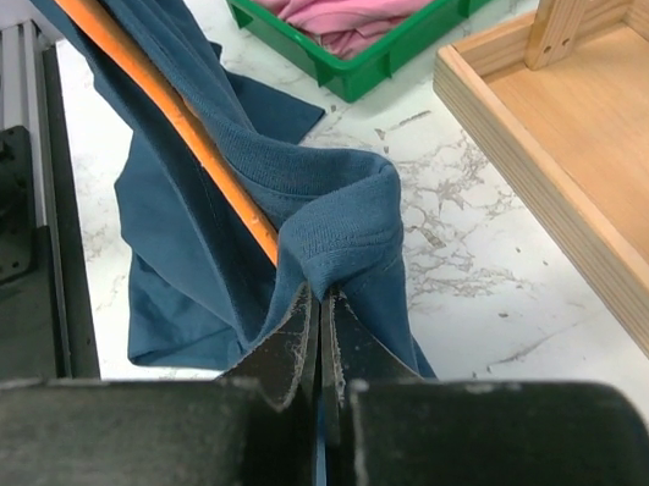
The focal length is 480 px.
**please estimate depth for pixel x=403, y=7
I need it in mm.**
I'd estimate 475 millimetres.

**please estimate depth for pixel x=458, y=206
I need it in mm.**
I'd estimate 424 millimetres.

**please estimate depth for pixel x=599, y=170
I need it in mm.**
I'd estimate 419 millimetres.

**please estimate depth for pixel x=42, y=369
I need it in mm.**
I'd estimate 401 millimetres.

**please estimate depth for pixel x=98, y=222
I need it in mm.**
I'd estimate 469 millimetres.

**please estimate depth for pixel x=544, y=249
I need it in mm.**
I'd estimate 396 millimetres.

